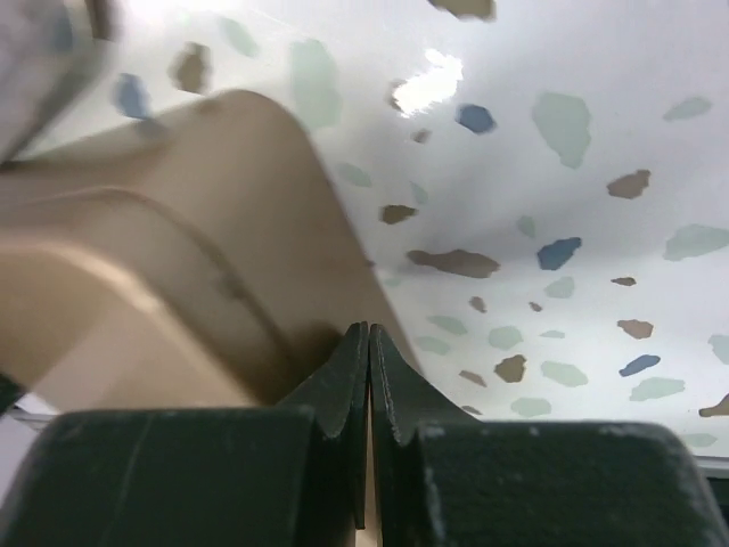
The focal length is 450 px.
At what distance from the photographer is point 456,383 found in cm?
20.5

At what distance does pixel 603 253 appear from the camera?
0.13 m

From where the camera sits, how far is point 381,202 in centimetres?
14.6

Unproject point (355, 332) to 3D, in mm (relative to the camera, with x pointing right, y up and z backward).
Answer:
(-5, -15, -132)

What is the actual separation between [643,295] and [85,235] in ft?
0.49

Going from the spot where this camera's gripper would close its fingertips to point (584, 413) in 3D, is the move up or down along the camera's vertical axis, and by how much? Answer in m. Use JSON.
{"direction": "down", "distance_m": 0.038}

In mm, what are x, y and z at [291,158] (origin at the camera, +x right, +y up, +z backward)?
(-24, 35, -129)

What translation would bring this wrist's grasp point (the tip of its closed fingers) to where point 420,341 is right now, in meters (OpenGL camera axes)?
(0.022, -0.008, -0.042)

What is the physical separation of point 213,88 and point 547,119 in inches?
3.86

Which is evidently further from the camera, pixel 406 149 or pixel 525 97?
pixel 406 149

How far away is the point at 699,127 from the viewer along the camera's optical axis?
99mm

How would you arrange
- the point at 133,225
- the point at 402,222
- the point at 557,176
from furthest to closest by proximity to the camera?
the point at 402,222
the point at 557,176
the point at 133,225

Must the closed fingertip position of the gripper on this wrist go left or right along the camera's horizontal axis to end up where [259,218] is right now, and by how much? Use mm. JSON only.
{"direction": "left", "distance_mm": 29}

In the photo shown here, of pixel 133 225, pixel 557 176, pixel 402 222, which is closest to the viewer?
pixel 133 225

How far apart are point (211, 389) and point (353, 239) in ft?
0.23

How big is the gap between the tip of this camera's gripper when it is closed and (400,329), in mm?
41

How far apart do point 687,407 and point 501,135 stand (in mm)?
128

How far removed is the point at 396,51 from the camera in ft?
0.36

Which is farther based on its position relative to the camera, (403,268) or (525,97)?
(403,268)

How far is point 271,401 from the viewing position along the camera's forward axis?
0.385ft

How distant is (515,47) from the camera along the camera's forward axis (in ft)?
0.33

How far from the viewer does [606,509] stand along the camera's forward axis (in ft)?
0.10

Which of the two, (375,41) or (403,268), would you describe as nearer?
(375,41)

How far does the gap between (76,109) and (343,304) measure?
0.405 feet

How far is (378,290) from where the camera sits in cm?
17.3

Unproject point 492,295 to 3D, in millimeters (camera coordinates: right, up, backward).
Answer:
(42, -5, -158)

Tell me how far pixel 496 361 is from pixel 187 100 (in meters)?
0.15
